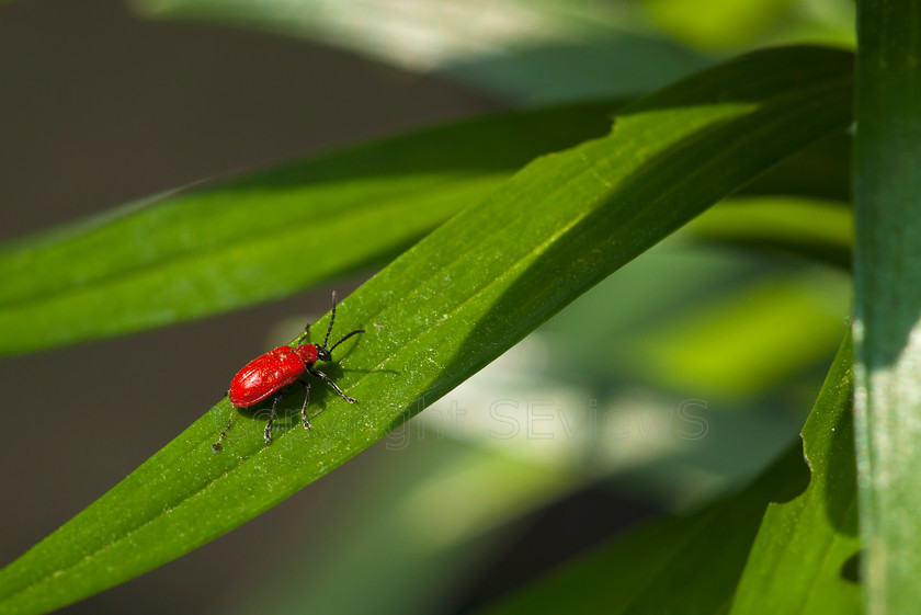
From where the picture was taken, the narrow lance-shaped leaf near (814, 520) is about 8 centimetres away.
